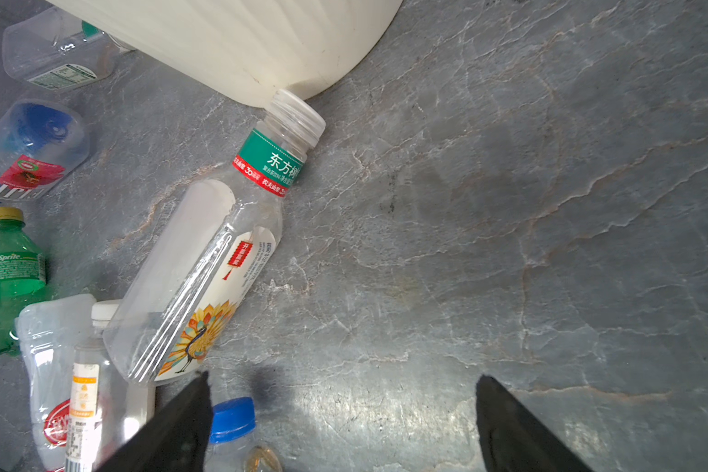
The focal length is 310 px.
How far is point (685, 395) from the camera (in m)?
0.14
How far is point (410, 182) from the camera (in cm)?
20.4
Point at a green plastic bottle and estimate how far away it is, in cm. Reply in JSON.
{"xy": [7, 264], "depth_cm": 34.1}
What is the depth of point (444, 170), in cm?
19.6
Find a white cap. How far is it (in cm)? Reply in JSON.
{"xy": [98, 313], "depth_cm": 25.3}
